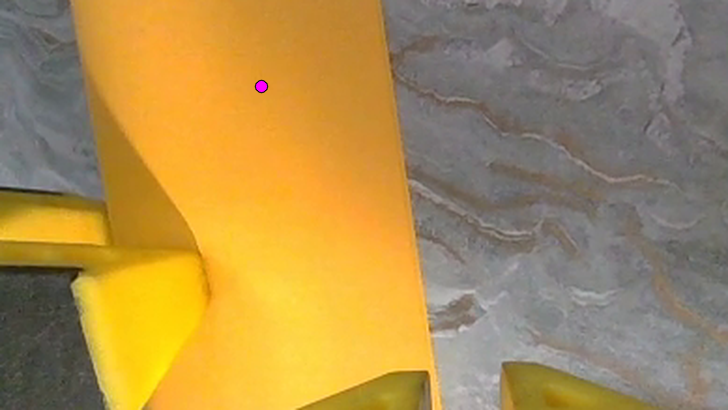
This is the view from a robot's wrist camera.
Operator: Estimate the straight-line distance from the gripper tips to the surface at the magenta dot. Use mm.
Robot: 98 mm
